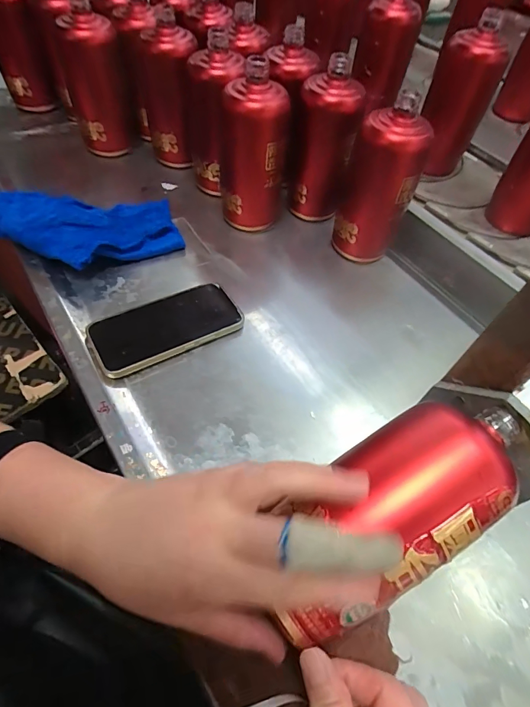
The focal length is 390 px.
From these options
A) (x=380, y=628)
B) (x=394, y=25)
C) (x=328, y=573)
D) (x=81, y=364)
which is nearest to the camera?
(x=328, y=573)

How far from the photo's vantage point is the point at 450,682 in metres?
0.28

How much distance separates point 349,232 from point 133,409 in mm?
333

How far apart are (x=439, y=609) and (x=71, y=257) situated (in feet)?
1.57

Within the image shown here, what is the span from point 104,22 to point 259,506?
599 millimetres

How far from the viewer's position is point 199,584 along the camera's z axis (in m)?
0.19

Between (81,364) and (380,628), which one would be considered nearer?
(380,628)

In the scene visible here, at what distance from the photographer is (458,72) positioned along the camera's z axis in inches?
20.69

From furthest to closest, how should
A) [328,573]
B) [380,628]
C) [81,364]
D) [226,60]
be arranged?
[226,60] → [81,364] → [380,628] → [328,573]

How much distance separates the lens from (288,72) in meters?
0.50

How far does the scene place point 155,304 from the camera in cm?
44.0

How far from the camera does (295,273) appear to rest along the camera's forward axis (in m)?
0.51

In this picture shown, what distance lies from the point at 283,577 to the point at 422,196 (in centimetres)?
55.4

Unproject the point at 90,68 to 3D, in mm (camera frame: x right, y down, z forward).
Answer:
(-226, -367, 510)

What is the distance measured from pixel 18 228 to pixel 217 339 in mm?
260

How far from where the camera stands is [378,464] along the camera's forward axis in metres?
0.25

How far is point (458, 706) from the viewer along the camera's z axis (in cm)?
26.9

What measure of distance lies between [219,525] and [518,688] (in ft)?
0.87

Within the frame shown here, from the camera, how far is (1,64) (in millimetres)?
592

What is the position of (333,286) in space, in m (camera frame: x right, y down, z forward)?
(0.089, -0.087, 0.509)

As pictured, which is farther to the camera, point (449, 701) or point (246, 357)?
point (246, 357)

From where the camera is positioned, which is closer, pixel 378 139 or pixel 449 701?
pixel 449 701

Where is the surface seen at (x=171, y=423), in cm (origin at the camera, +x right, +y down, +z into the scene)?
(-8.8, 6.6, 37.0)
